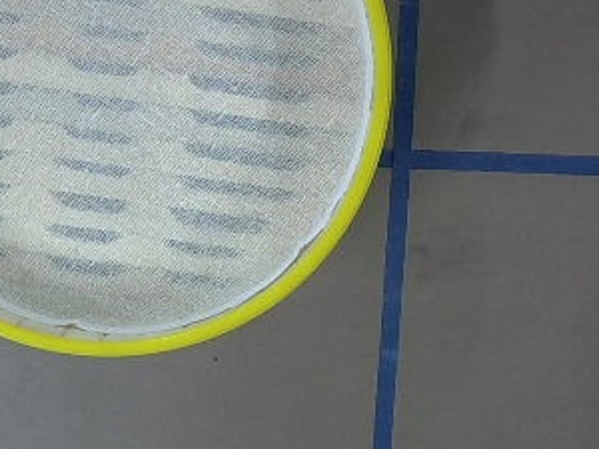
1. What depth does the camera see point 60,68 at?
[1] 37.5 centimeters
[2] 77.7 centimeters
1
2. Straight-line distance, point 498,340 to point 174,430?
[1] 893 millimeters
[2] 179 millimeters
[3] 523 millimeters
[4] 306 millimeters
2
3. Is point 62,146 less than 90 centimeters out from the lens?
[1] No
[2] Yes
2
